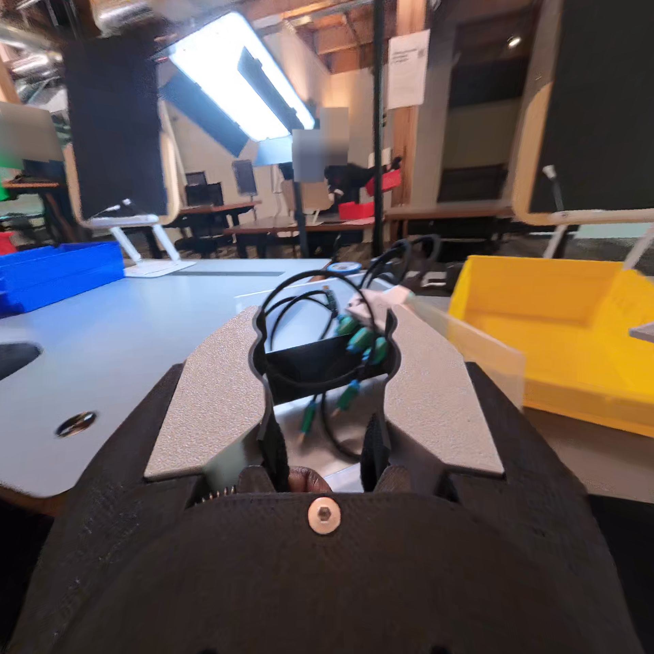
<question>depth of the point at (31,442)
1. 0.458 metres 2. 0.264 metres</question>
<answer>2. 0.264 metres</answer>
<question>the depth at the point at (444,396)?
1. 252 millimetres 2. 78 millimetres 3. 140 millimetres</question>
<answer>2. 78 millimetres</answer>
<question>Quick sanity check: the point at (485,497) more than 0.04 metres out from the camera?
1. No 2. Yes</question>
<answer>2. Yes</answer>
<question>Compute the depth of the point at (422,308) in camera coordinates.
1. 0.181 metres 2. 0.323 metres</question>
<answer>2. 0.323 metres</answer>
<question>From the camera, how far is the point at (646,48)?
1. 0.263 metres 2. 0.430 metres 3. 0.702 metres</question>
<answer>2. 0.430 metres</answer>
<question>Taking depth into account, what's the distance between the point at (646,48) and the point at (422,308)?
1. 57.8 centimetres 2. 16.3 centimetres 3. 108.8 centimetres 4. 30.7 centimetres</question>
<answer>1. 57.8 centimetres</answer>
